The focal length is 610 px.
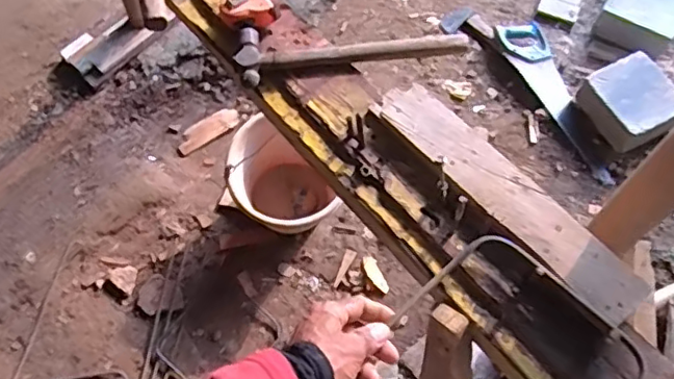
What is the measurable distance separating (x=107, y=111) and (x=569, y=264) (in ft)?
4.893

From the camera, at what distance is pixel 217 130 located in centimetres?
172.2

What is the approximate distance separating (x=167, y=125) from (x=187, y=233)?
0.357 meters

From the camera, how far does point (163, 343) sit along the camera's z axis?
4.728 ft

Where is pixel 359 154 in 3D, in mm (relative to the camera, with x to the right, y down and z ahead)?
(25, -39, 682)

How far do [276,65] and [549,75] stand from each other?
1300 mm

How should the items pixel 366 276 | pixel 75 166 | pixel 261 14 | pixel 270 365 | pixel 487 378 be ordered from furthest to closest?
pixel 75 166, pixel 366 276, pixel 487 378, pixel 261 14, pixel 270 365

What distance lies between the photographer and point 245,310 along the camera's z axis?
1.460 meters

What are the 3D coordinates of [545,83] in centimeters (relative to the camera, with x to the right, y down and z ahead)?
(61.7, -31.2, 179.6)

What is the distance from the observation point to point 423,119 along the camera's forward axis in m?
0.675

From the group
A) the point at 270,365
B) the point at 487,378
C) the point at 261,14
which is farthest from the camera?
the point at 487,378

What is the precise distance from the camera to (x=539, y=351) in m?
0.578

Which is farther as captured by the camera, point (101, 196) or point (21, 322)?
point (101, 196)

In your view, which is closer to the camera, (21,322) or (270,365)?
(270,365)

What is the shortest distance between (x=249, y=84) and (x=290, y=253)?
0.860m

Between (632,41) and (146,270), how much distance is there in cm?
156.9

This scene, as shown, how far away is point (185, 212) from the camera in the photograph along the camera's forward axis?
62.82 inches

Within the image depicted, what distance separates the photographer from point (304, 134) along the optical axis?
70.9 cm

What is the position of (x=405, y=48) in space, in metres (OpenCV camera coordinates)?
(0.082, -0.170, 0.734)

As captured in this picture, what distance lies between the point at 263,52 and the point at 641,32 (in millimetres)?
1534

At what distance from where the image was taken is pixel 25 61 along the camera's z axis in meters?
1.920

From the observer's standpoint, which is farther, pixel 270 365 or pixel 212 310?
pixel 212 310

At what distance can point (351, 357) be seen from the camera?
490 millimetres
